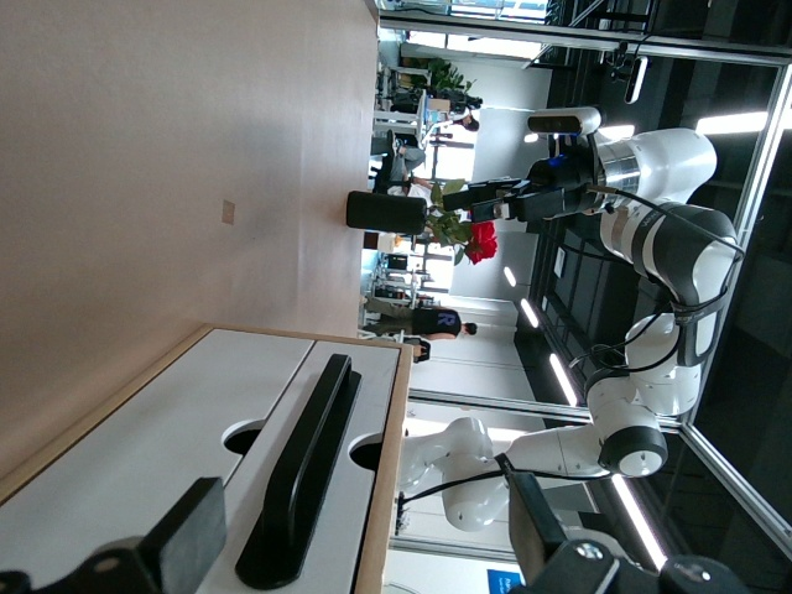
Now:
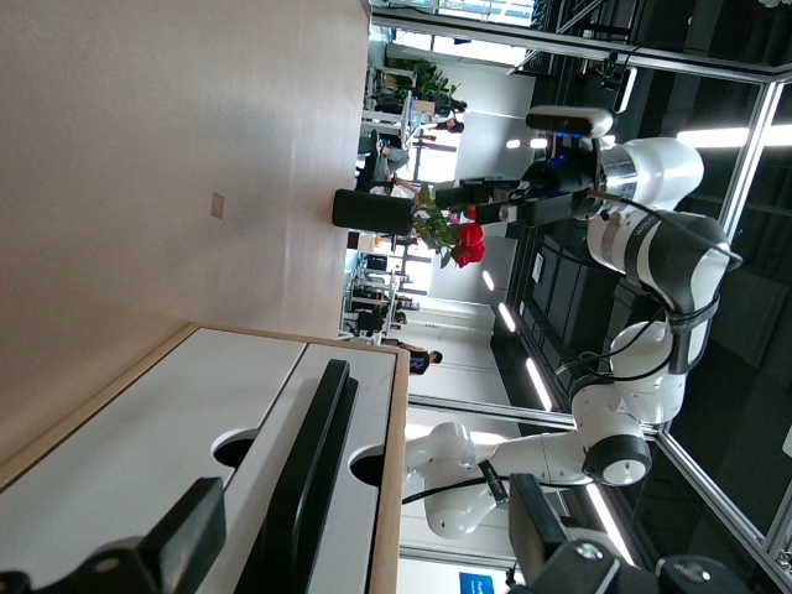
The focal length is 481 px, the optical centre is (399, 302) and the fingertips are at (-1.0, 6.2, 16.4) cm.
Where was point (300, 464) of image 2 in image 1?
[297, 449]
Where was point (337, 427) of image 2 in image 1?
[338, 417]
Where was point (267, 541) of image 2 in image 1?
[267, 515]
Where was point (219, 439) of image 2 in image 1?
[229, 430]
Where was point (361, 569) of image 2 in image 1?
[354, 543]
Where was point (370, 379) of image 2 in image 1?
[373, 372]
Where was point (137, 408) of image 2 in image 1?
[154, 404]
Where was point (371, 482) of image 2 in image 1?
[369, 466]
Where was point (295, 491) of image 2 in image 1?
[291, 473]
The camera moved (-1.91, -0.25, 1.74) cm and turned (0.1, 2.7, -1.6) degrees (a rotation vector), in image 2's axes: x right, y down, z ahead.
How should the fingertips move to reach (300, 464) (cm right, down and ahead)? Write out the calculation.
Match in image 1: (297, 449)
Lens distortion: small
With the camera's turn undone = (297, 449) rotated by (-0.1, -2.7, 1.6) degrees = (269, 448)
Parallax in x = 269 - 300 = -31 px
Pixels from centre = 269 - 399 = -130 px
Depth = (focal length × move right - pixels from centre × move ahead) / parallax = (481 × (-1.91) - (-130) × 1.74) / (-31) = (-918.71 - (-226.2)) / (-31) = -692.51 / (-31) = 22.3 cm
Right of the camera = (x - centre x) × depth / focal length = (300 - 399) × 22.3 / 481 = -4.6 cm
Down from the camera = (y - centre y) × depth / focal length = (464 - 302) × 22.3 / 481 = 7.5 cm
From the fingertips = (right, down, depth) - fingertips = (-4.6, 7.5, 22.3) - (-1.0, 6.2, 16.4) = (-3.6, 1.3, 5.9) cm
Between the fingers? no
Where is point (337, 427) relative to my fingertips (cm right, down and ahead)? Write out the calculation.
Match in image 1: (338, 417)
Lens distortion: small
With the camera's turn undone = (338, 417) rotated by (-0.1, -2.7, 1.6) degrees = (312, 417)
Parallax in x = 312 - 337 = -25 px
Pixels from centre = 312 - 399 = -87 px
Depth = (focal length × move right - pixels from centre × move ahead) / parallax = (481 × (-1.91) - (-87) × 1.74) / (-25) = (-918.71 - (-151.38)) / (-25) = -767.33 / (-25) = 30.7 cm
Right of the camera = (x - centre x) × depth / focal length = (337 - 399) × 30.7 / 481 = -4.0 cm
Down from the camera = (y - centre y) × depth / focal length = (427 - 302) × 30.7 / 481 = 8.0 cm
From the fingertips = (right, down, depth) - fingertips = (-4.0, 8.0, 30.7) - (-1.0, 6.2, 16.4) = (-3.0, 1.8, 14.3) cm
Between the fingers? no
